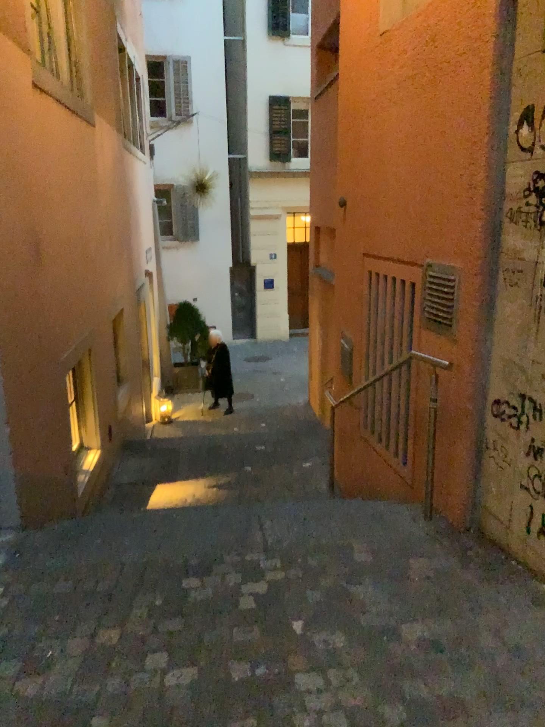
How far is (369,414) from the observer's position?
4.30 metres

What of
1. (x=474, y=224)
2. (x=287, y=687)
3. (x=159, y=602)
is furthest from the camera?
(x=474, y=224)

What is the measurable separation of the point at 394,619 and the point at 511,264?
1.57 meters

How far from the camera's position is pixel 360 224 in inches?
169

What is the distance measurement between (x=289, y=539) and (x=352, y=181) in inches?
107

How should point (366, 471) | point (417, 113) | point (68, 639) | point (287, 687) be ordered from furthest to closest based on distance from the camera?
point (366, 471)
point (417, 113)
point (68, 639)
point (287, 687)

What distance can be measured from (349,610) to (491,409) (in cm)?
118

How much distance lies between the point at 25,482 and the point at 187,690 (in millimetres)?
1669

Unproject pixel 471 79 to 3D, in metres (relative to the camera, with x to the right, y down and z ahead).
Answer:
(0.89, -1.23, 2.69)

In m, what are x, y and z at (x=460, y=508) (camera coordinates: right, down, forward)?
(0.96, 0.78, 3.09)

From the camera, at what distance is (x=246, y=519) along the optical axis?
3.23 meters

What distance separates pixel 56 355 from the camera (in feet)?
12.7

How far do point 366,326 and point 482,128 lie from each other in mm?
1820

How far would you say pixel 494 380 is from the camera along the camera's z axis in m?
2.88

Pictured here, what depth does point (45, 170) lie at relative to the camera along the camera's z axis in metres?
3.95

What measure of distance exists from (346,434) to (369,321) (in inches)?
36.2

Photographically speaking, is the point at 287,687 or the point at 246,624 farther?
the point at 246,624

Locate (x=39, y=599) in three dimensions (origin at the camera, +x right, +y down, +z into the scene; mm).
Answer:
(-966, 1016, 2523)

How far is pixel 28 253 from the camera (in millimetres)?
3371

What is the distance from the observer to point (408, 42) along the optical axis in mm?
3291

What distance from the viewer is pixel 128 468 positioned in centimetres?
466

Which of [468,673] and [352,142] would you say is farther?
[352,142]

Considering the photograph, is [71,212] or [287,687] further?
[71,212]
